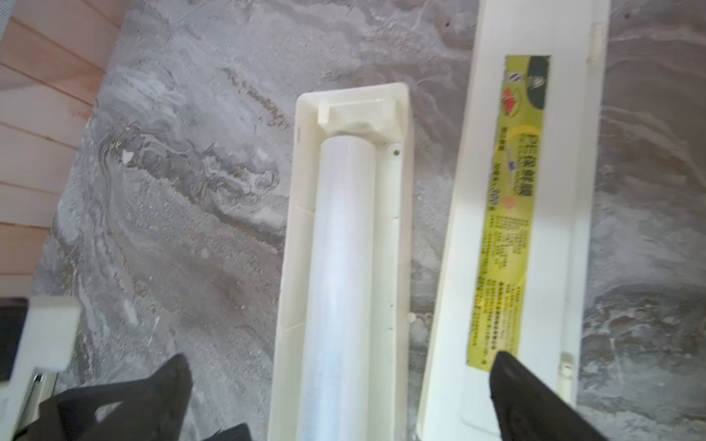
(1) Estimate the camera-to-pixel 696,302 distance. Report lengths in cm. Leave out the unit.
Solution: 21.5
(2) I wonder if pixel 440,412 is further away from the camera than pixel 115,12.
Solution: no
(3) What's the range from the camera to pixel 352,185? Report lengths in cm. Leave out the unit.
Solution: 24.4
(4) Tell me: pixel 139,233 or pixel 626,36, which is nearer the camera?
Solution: pixel 626,36
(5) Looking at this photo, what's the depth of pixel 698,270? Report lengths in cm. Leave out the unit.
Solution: 21.6
